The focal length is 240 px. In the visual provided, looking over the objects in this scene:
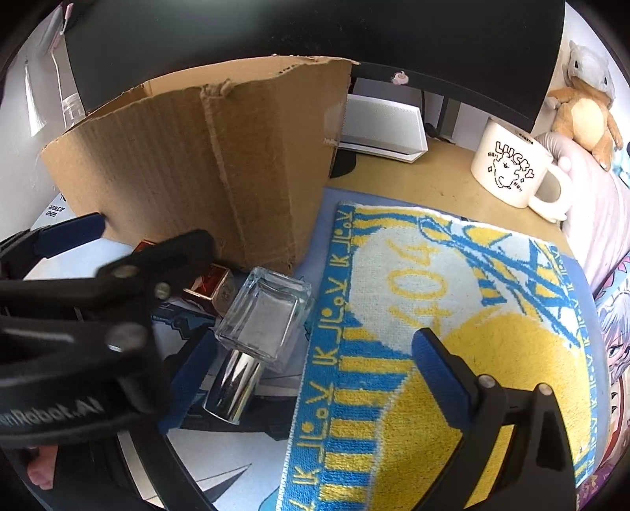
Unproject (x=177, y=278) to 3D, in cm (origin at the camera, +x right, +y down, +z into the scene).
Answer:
(-4.5, 0.5, 7.2)

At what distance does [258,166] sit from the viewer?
7.9 cm

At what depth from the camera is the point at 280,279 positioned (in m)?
0.121

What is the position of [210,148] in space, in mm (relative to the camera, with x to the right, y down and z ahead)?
(-34, -38, 70)

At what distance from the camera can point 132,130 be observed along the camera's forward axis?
0.065 meters

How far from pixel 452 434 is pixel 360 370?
0.062 metres

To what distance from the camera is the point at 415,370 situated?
0.107 m

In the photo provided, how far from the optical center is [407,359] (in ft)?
0.364

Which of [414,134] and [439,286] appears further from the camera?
[414,134]

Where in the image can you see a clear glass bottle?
(259, 326)

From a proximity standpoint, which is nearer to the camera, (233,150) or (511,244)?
(233,150)

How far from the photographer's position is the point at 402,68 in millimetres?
159

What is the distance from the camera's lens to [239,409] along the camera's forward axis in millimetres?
85

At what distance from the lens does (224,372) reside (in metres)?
0.091

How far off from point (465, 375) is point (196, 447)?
12.0 centimetres

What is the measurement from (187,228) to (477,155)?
31.4 centimetres

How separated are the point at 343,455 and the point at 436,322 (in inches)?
3.44

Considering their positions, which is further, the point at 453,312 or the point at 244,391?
the point at 453,312
